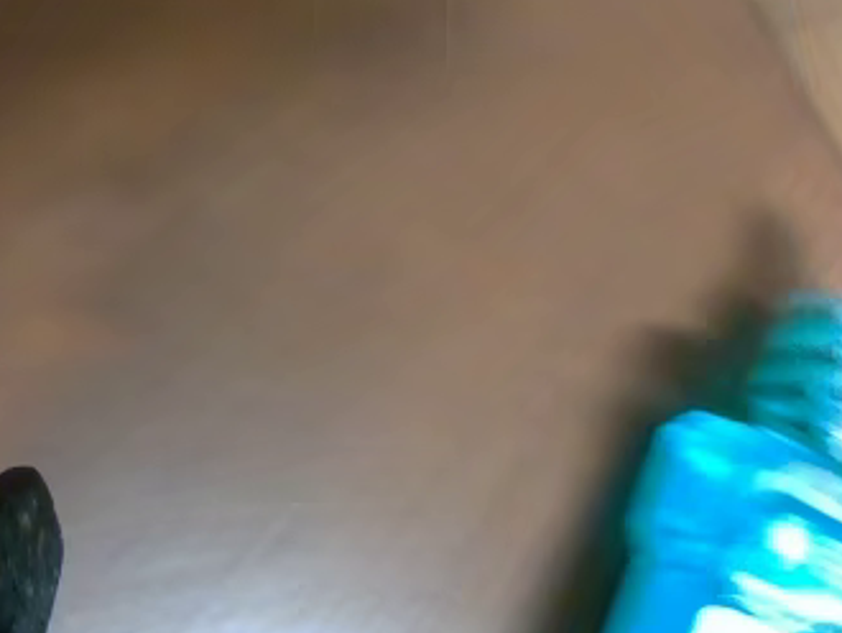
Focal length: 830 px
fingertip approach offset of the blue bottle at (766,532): 6.5 centimeters
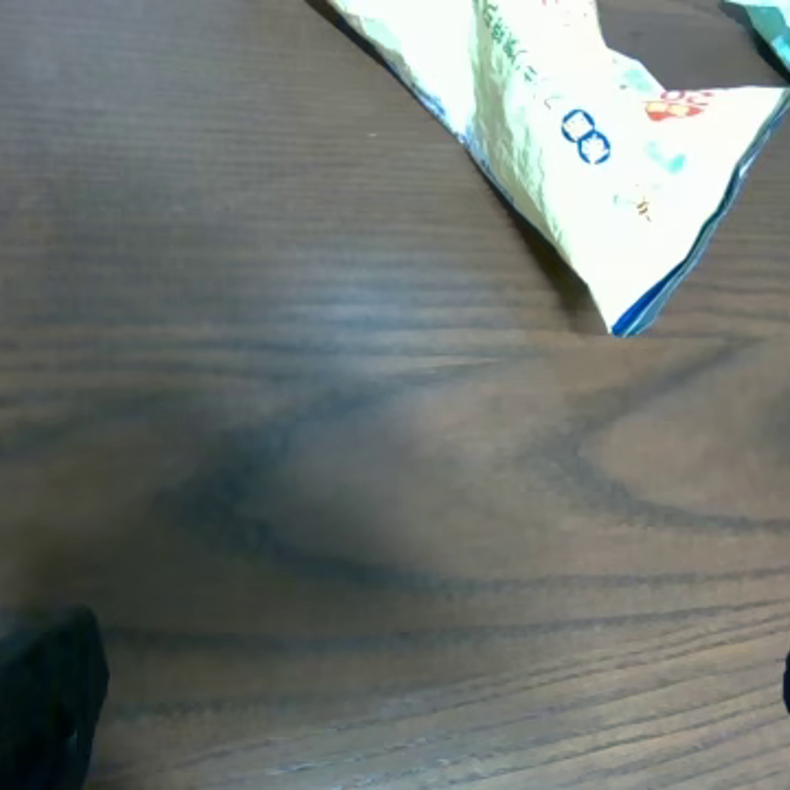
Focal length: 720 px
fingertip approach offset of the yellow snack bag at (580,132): 16.6 centimeters
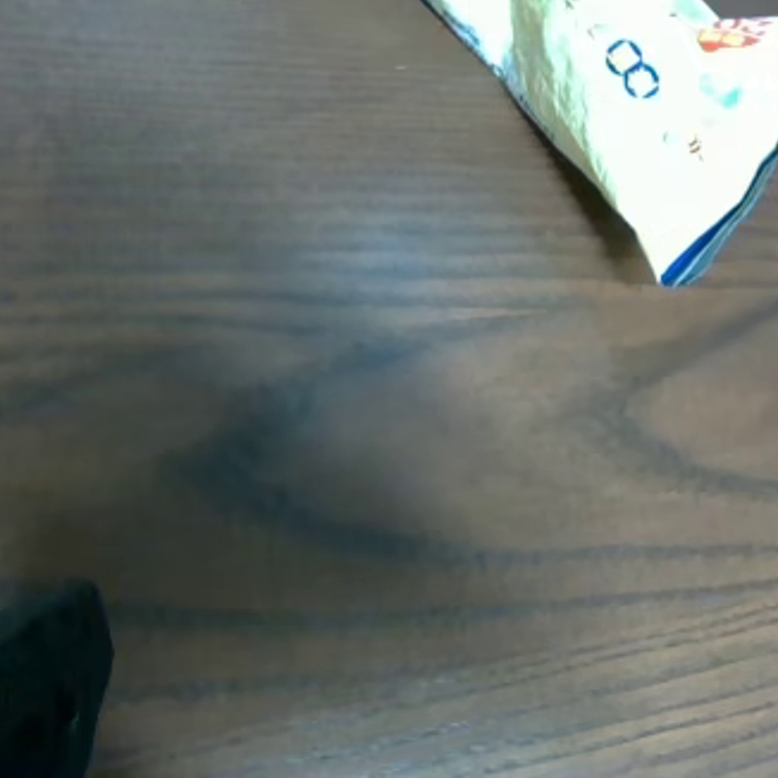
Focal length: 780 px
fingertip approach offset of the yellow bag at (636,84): 16.4 centimeters
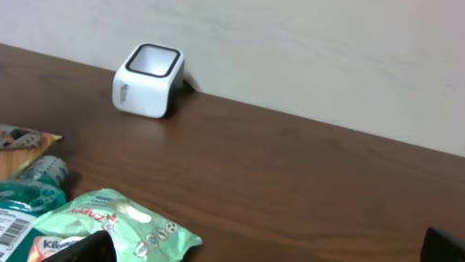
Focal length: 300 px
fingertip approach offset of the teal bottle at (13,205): 13.2 centimeters
